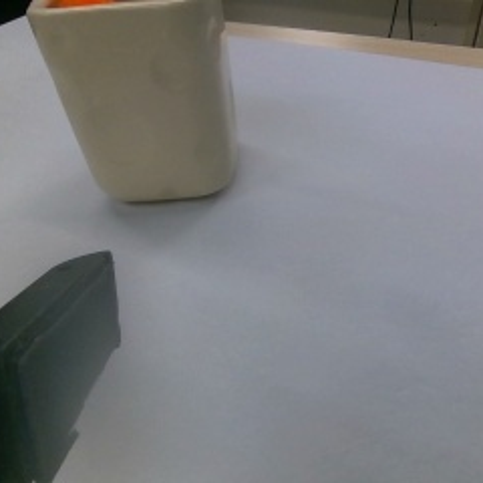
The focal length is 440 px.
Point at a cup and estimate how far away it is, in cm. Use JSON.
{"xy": [135, 55], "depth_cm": 18.9}
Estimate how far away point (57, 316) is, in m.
0.071
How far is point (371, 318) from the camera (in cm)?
18.5
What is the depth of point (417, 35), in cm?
136.7
